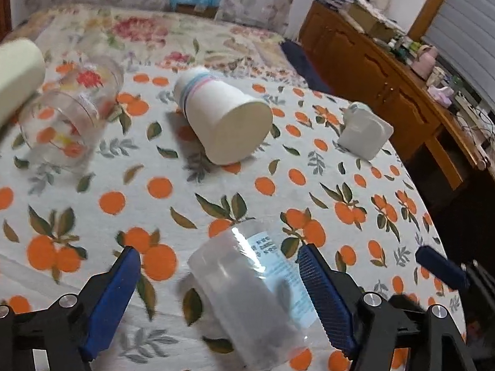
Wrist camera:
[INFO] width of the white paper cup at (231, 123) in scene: 5.7 centimetres.
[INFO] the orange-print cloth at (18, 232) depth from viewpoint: 14.7 centimetres.
